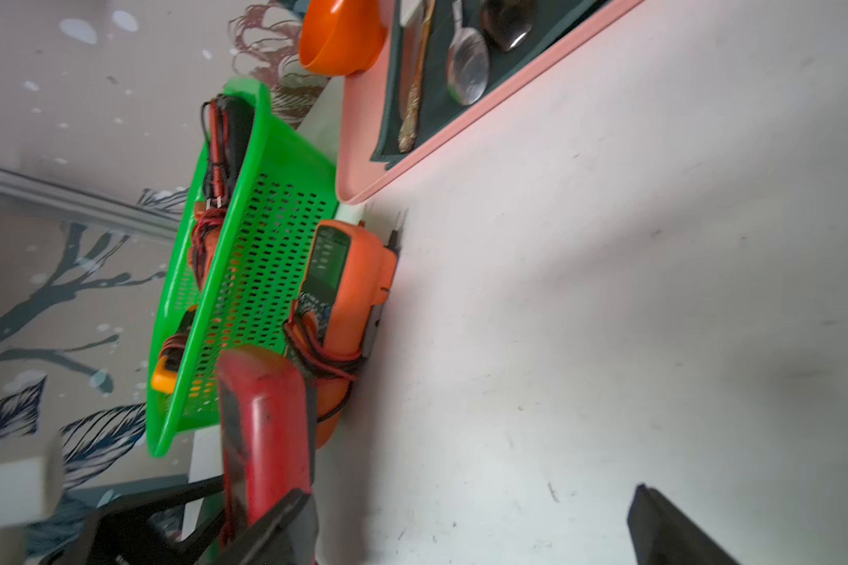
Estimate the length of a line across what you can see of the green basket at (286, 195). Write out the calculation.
True span ≈ 31.0 cm
Edges: (192, 429), (285, 124)
Span in the image = √((285 − 192)² + (429 − 124)²) = 319 px
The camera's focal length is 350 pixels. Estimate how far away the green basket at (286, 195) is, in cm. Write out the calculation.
Distance = focal length × true span / span in the image = 350 × 31.0 / 319 = 34.0 cm
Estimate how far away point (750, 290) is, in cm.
13.0
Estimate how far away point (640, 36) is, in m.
0.18
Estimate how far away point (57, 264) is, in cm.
62.4
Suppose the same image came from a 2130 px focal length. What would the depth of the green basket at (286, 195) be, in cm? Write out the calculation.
Distance = focal length × true span / span in the image = 2130 × 31.0 / 319 = 207.0 cm
